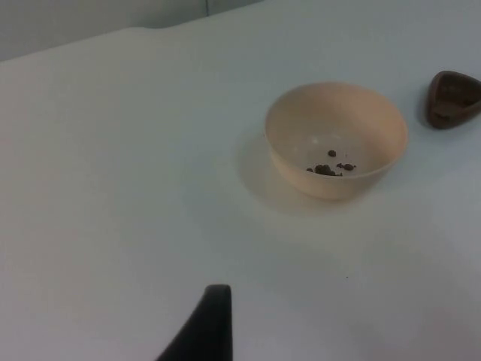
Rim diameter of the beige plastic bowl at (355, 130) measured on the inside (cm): 14
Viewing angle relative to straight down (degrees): 41
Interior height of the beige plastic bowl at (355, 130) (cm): 7
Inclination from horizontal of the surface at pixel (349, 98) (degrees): 73
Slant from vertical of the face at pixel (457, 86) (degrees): 45
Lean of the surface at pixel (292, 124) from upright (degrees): 14
